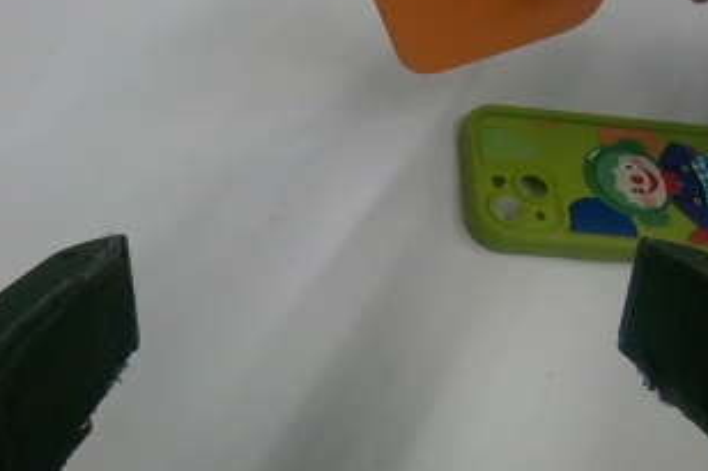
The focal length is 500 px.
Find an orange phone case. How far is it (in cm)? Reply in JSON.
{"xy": [479, 3], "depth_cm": 17.1}
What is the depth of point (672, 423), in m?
0.183
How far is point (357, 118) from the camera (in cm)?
24.8
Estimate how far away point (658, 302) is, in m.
0.080
